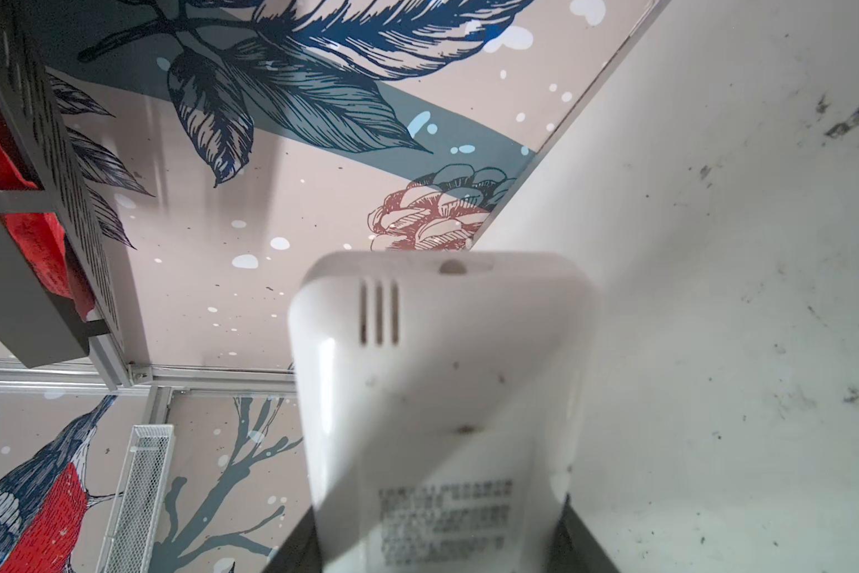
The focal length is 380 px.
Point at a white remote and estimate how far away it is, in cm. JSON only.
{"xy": [439, 380], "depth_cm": 6.1}
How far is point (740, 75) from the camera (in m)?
0.206
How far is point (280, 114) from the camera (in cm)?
33.8
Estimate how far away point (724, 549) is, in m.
0.187
